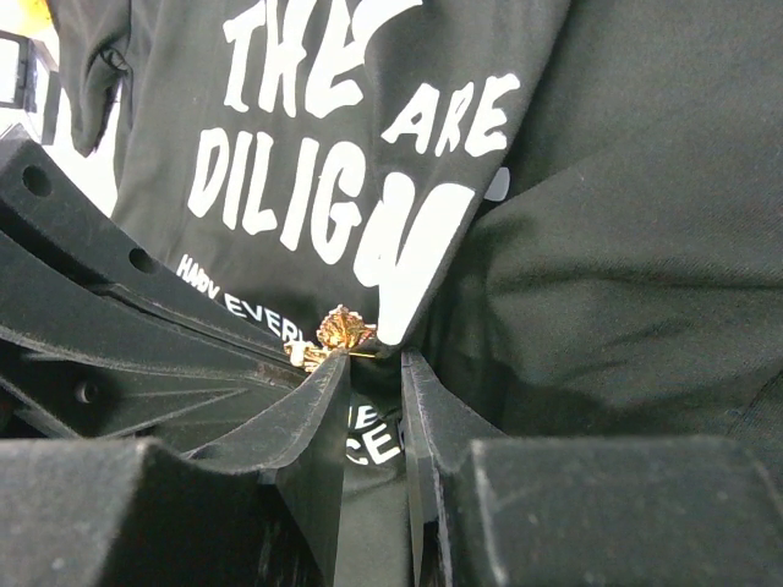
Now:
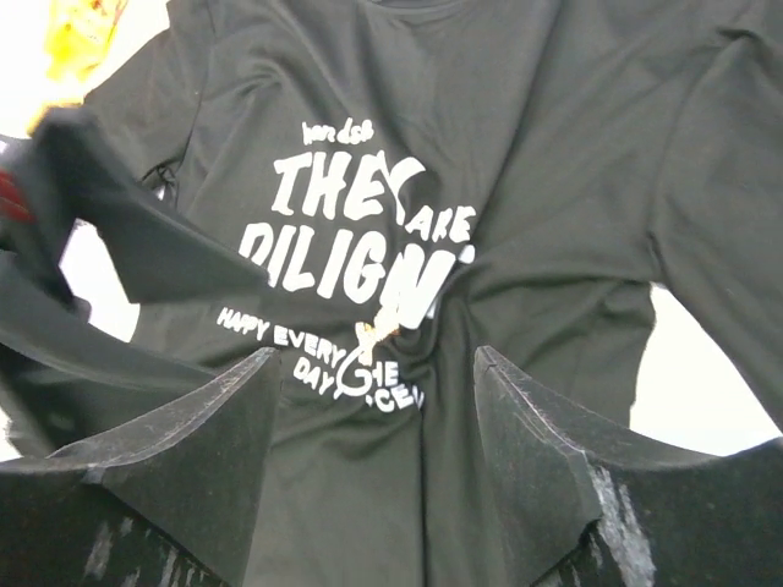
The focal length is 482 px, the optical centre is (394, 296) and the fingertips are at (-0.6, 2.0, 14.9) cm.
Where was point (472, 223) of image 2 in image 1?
[514, 111]
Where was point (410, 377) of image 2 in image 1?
[391, 411]
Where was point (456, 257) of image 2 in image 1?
[477, 193]
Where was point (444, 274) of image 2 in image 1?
[452, 229]
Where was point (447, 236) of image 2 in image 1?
[460, 147]
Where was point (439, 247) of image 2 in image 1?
[444, 176]
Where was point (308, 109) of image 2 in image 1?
out of view
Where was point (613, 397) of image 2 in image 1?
out of view
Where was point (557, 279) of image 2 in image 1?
[673, 276]
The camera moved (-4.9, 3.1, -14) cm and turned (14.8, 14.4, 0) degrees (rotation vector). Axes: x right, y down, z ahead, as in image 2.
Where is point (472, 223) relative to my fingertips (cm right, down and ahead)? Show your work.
Match in image 1: (514, 111)
Lens distortion: small
Without the rotation = (514, 111) rotated by (-14.8, -14.4, 0) degrees = (386, 247)
Shift in x = 386 − 472 = -86 px
Pixels from centre = 386 − 394 = -8 px
Depth = (focal length × move right − pixels from centre × move ahead) / shift = (482 × (-4.9) − (-8) × (-14)) / (-86) = (-2361.8 − 112) / (-86) = -2473.8 / (-86) = 28.8 cm
Right of the camera = (x − centre x) × depth / focal length = (472 − 394) × 28.8 / 482 = 4.7 cm
Down from the camera = (y − centre y) × depth / focal length = (223 − 296) × 28.8 / 482 = -4.4 cm
Offset = (right, down, depth) − fingertips = (4.7, -4.4, 28.8) − (-0.6, 2.0, 14.9) = (5.3, -6.4, 13.9) cm
If I closed now, would that point be between the fingertips? no
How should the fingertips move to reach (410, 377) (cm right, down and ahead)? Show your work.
Match in image 1: (391, 411)
Lens distortion: small
Without the rotation = (391, 411) rotated by (-14.8, -14.4, 0) degrees = (259, 563)
Shift in y = 563 − 377 = 186 px
Pixels from centre = 563 − 296 = 267 px
Depth = (focal length × move down − pixels from centre × move ahead) / shift = (482 × 3.1 − 267 × (-14)) / 186 = (1494.2 − (-3738)) / 186 = 5232.2 / 186 = 28.1 cm
Right of the camera = (x − centre x) × depth / focal length = (410 − 394) × 28.1 / 482 = 0.9 cm
Down from the camera = (y − centre y) × depth / focal length = (377 − 296) × 28.1 / 482 = 4.7 cm
Offset = (right, down, depth) − fingertips = (0.9, 4.7, 28.1) − (-0.6, 2.0, 14.9) = (1.5, 2.7, 13.2) cm
If I closed now, would that point be between the fingertips? no
